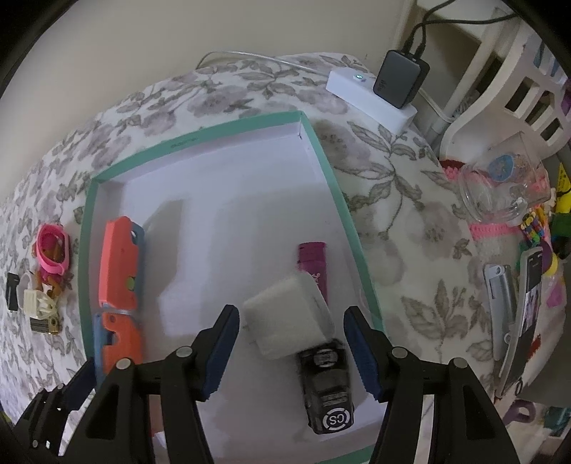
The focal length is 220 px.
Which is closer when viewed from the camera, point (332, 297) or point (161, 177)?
point (332, 297)

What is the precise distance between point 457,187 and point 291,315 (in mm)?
246

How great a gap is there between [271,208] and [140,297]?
13.3 centimetres

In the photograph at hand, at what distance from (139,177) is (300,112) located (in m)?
0.17

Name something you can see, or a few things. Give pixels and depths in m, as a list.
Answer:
- green-rimmed box [249,202]: 0.175 m

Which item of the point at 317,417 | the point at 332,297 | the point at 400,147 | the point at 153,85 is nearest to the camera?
the point at 317,417

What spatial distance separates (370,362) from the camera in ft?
0.23

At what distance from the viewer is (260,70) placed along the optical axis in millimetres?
242

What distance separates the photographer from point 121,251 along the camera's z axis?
0.13m

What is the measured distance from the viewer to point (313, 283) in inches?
4.86

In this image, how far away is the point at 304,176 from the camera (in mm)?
185

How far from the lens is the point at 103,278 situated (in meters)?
0.11

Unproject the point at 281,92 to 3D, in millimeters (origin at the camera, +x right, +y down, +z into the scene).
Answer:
(-11, -201, 224)

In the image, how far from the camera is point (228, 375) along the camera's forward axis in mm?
138

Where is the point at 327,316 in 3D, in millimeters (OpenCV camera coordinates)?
(20, 35, 113)

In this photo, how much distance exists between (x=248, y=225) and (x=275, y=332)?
0.09m

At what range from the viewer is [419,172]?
19.8 cm
